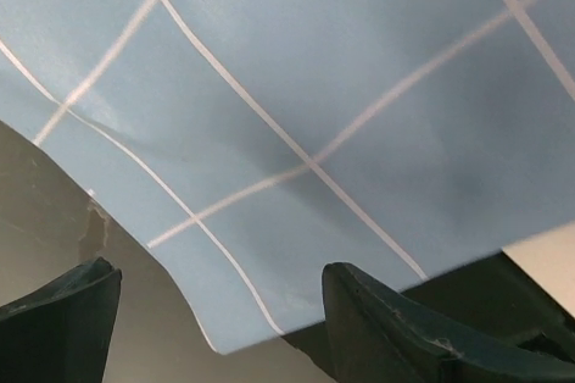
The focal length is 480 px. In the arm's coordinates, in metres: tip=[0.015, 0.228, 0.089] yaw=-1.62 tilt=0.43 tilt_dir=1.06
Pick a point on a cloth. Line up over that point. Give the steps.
Cloth: pixel (285, 99)
Spot straight below the gripper: (291, 151)
Offset right in the picture: about -0.004 m
Offset up in the picture: about 0.024 m
Picture right, in the arm's axes = (cos(yaw), sin(yaw)) = (cos(-1.62), sin(-1.62)) = (-0.049, -0.999)
Picture up, in the arm's axes = (-sin(yaw), cos(yaw)) = (0.999, -0.049)
Move = offset right * picture right + offset up * picture up = -0.004 * (-0.049, -0.999) + 0.024 * (0.999, -0.049) = (0.024, 0.003) m
Goal = tip + move = (0.015, 0.228) + (0.024, 0.003) = (0.039, 0.231) m
Length of the move = sqrt(0.024^2 + 0.003^2) = 0.024 m
Lined up already (within 0.02 m)? 0.024 >= 0.02, so no
